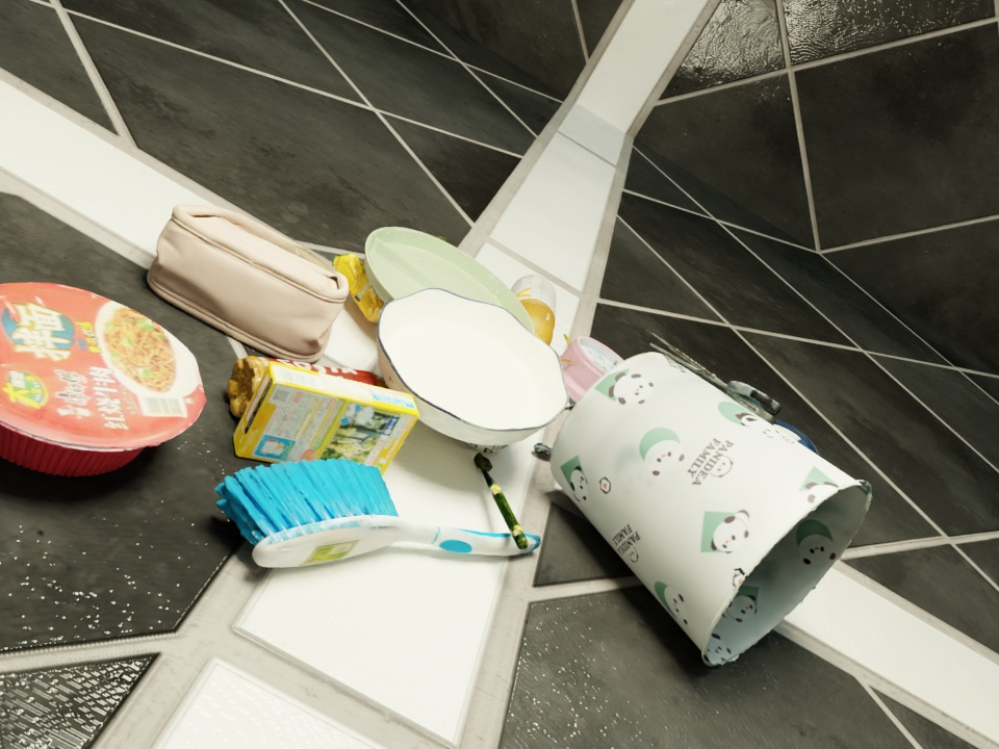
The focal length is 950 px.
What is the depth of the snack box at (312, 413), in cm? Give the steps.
Edge pixels: (228, 392), (416, 421)
Physical span across the view ≈ 16.8 cm
Span in the image = √((416 − 228)² + (421 − 392)²) = 190 px
Depth = focal length × physical span / span in the image = 950 × 16.8 / 190 = 84.0 cm
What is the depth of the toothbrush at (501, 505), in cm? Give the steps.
Edge pixels: (477, 452), (527, 550)
Physical span across the view ≈ 10.6 cm
Span in the image = √((527 − 477)² + (550 − 452)²) = 110 px
Depth = focal length × physical span / span in the image = 950 × 10.6 / 110 = 91.5 cm
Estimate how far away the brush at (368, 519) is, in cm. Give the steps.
Edge pixels: (252, 554), (540, 537)
Physical span across the view ≈ 24.8 cm
Span in the image = √((540 − 252)² + (554 − 537)²) = 289 px
Depth = focal length × physical span / span in the image = 950 × 24.8 / 289 = 81.5 cm
